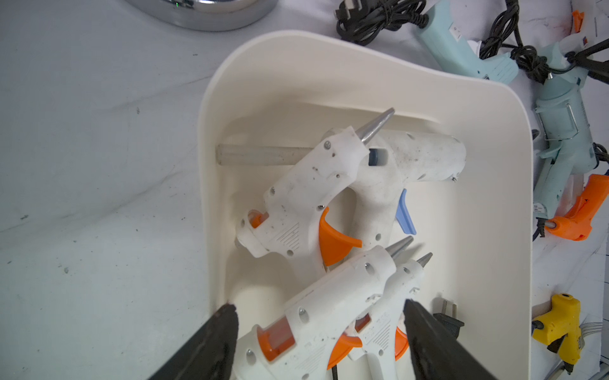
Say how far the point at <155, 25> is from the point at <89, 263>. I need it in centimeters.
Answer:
14.6 cm
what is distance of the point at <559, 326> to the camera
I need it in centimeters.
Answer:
33.5 cm
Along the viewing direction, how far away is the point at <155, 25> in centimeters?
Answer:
13.7 cm
